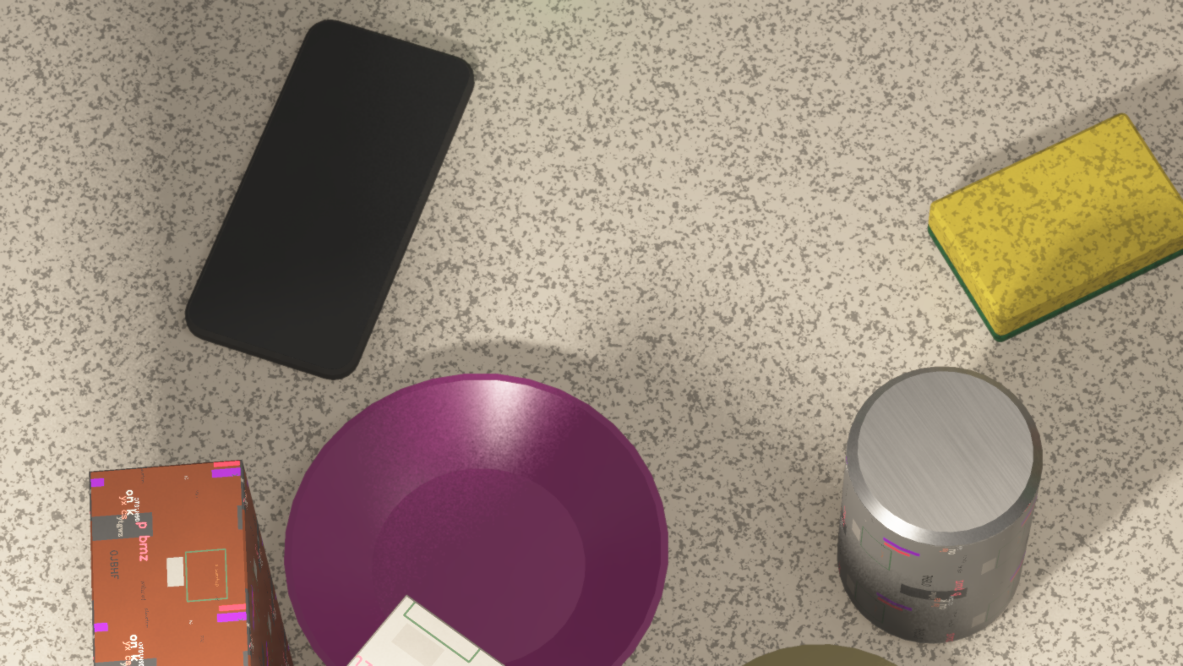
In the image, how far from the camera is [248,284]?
64.90 inches

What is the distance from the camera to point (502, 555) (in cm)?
159.9

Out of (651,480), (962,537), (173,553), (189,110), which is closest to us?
(173,553)

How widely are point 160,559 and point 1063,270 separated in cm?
43.7

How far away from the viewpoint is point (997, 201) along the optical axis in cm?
164.0

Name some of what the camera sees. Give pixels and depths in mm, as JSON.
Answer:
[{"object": "phone", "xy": [330, 199], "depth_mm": 1664}, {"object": "sponge", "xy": [1060, 226], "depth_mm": 1634}]

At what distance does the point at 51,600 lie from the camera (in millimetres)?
1599

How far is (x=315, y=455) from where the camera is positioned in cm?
162.4

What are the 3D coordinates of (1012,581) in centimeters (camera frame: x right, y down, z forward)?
(16.5, 9.8, 156.2)

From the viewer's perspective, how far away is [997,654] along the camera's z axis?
158.1cm

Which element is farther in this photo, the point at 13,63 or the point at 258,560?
the point at 13,63

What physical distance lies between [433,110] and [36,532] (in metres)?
0.246

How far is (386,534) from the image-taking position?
5.262ft

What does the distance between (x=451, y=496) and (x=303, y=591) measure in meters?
0.076

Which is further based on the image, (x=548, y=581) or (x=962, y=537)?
(x=548, y=581)

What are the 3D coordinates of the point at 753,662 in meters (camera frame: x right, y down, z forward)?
(0.063, 0.128, 1.556)

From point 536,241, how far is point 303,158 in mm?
105

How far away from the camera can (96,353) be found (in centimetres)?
164.5
